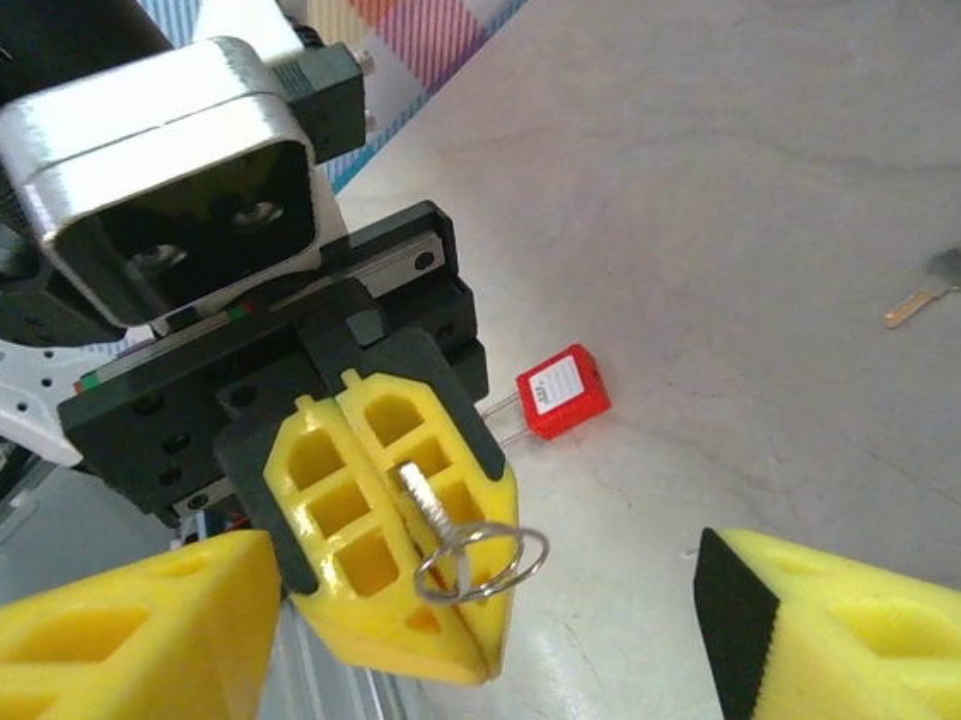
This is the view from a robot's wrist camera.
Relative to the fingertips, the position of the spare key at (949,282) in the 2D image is higher.
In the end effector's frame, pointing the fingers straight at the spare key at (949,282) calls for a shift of 8.3 in right and 1.9 in down.
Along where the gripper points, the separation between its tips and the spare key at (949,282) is 8.3 in.
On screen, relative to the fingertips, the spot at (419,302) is higher.
